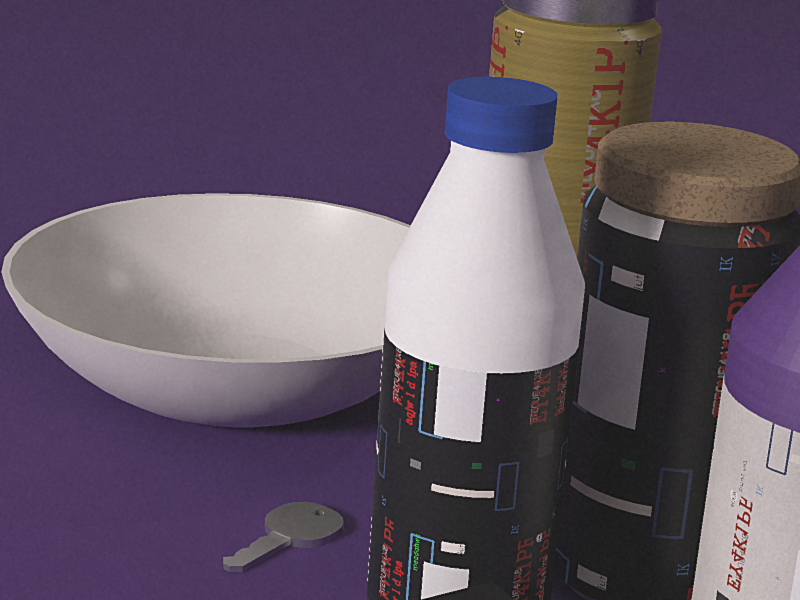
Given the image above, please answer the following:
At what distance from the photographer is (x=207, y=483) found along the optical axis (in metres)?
0.637

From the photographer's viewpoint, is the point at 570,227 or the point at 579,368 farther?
the point at 570,227

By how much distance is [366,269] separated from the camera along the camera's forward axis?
2.518 feet

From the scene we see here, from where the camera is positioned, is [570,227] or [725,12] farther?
[725,12]

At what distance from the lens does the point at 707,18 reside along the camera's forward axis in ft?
4.734

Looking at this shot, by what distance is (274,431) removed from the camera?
0.680 m

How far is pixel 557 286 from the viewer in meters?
0.482

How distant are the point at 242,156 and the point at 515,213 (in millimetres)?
549

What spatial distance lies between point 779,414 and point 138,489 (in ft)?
0.825

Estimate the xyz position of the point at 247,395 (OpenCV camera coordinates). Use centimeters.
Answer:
(-5.5, 3.4, 63.2)

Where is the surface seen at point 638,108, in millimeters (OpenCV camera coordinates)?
(106, -85, 781)

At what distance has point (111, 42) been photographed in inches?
48.78

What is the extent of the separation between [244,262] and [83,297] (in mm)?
79

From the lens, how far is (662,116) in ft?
3.768

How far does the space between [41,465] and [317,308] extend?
0.167 metres

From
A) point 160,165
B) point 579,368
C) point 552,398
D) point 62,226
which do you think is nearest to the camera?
point 552,398

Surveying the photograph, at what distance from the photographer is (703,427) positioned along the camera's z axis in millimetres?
537
